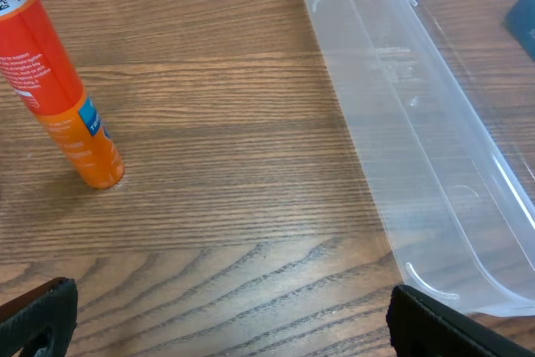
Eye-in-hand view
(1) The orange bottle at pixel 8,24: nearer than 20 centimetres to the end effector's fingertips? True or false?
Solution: true
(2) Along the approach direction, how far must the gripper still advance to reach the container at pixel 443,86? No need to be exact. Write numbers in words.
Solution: twenty centimetres
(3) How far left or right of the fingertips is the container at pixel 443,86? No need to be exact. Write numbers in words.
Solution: seventeen centimetres to the right
